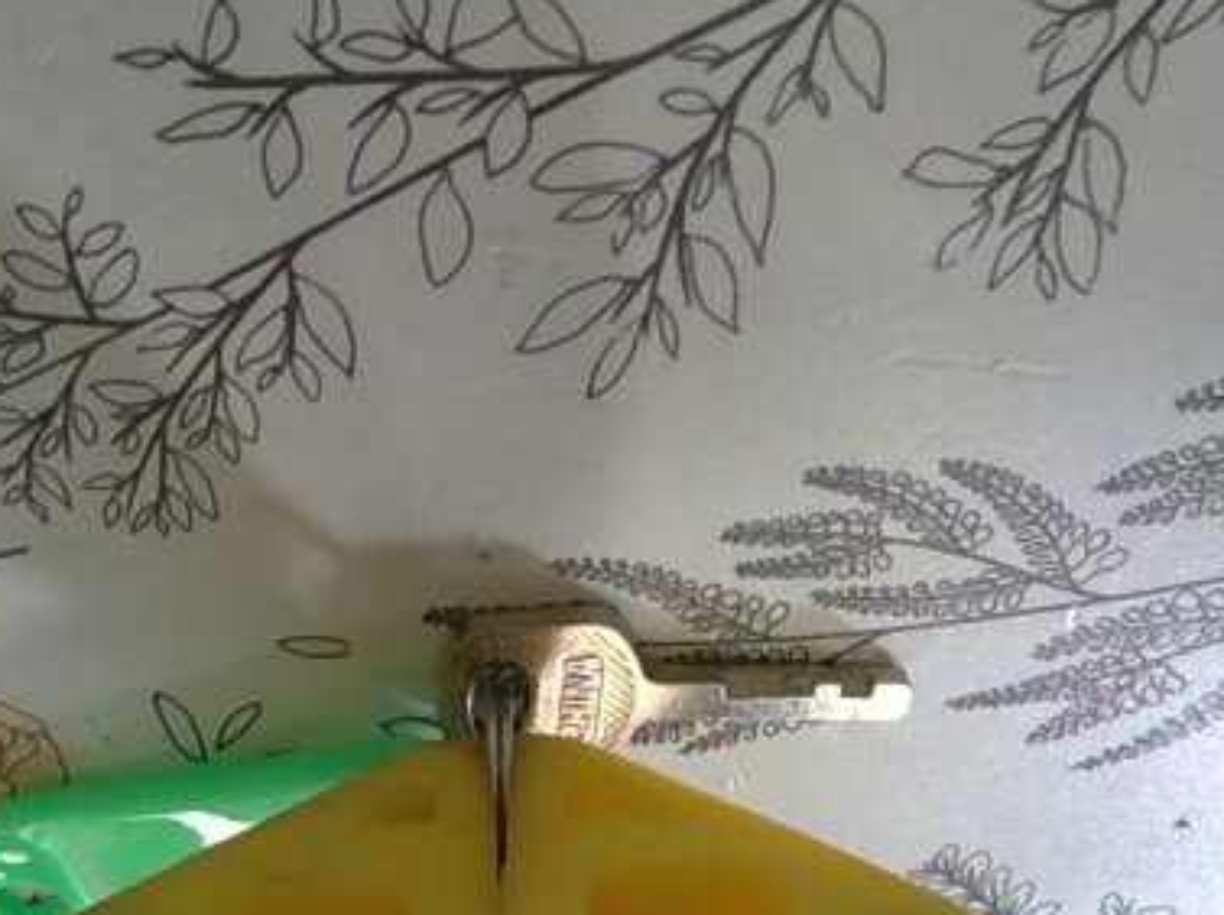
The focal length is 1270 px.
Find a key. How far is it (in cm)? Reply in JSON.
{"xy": [592, 689], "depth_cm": 9.5}
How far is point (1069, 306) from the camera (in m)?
0.08
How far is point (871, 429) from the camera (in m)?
0.09
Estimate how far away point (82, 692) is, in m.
0.10
